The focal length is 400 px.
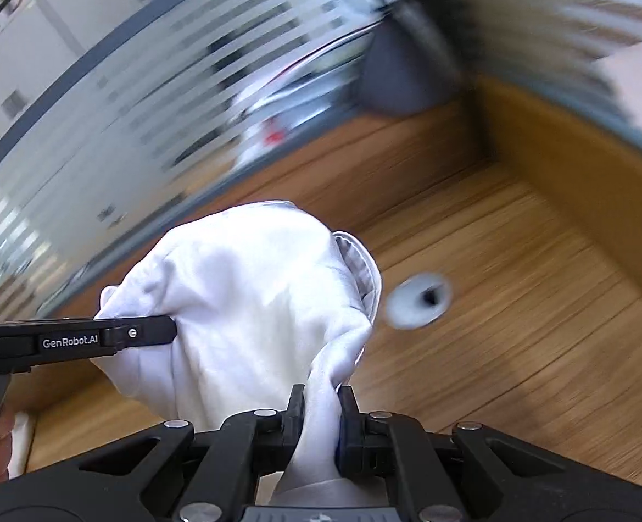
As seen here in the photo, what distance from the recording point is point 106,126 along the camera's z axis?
1.286 ft

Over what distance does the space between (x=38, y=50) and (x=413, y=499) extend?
266.8 cm

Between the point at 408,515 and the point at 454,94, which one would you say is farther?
the point at 454,94

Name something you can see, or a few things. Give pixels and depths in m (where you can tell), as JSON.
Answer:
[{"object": "round grey cable port", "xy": [417, 303]}, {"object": "table", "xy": [580, 346], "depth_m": 0.268}]

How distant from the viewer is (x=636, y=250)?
250 mm

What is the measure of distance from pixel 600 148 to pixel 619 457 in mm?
223

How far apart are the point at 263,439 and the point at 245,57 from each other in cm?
39.2

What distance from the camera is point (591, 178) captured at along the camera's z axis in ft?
0.913

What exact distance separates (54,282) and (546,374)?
59.4 cm

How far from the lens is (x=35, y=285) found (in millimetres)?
484

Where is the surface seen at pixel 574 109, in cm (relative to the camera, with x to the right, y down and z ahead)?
(19.9, -12.4, 26.2)

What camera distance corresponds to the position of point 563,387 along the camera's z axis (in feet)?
0.837

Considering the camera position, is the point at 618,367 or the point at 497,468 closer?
the point at 497,468

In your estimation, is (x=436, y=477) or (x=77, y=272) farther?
(x=77, y=272)

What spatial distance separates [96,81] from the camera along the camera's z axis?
361 millimetres

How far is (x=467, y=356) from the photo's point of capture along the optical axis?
316 millimetres

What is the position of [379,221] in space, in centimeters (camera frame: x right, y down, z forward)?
(7.2, -4.9, 49.6)

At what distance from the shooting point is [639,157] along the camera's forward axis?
0.206 meters
